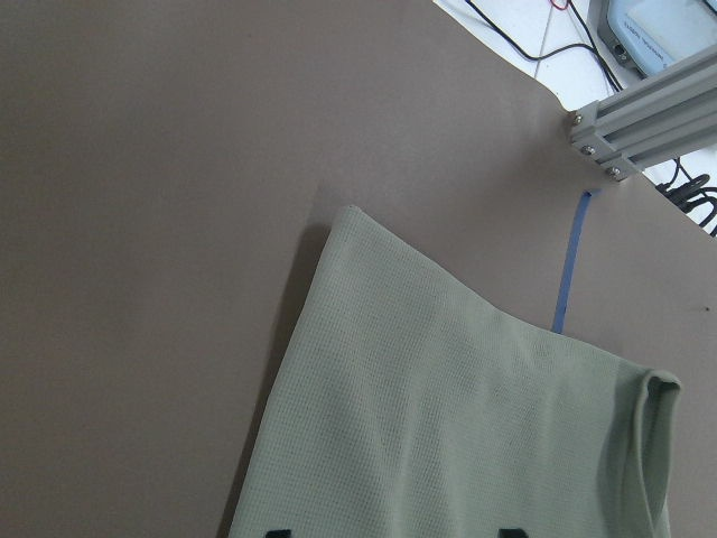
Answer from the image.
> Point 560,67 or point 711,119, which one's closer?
point 711,119
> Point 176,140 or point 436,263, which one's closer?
point 176,140
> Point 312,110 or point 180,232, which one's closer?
point 180,232
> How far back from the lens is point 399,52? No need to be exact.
35 centimeters
